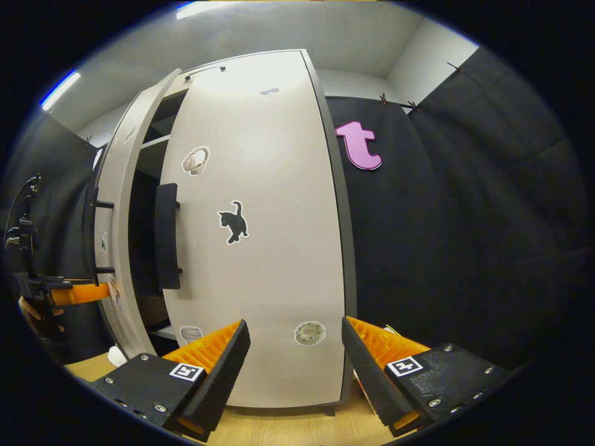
The real-world distance between the surface at (255, 326) and the surface at (199, 319) is approximately 8.5 cm.
The real-world distance between the surface at (369, 151) and the surface at (237, 107) is approximately 67.6 cm.
The real-world distance between the surface at (177, 362) and the surface at (292, 204) is approximately 23.0 cm.
Measured from the camera, the farther of the surface at (237, 107) and the surface at (255, 326) is the surface at (237, 107).
Of the surface at (292, 204) and the surface at (369, 151), the more distant from the viewpoint is the surface at (369, 151).
Of the surface at (177, 362) and the surface at (341, 116), the shallower in depth is the surface at (177, 362).
